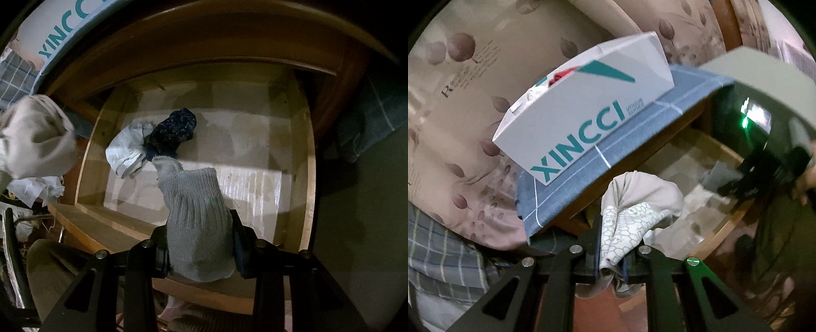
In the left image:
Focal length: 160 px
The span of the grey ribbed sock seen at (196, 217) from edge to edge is forty-two millimetres.
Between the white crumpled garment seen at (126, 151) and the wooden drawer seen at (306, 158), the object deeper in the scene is the white crumpled garment.
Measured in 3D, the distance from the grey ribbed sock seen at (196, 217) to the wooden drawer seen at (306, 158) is one hundred forty-four millimetres.
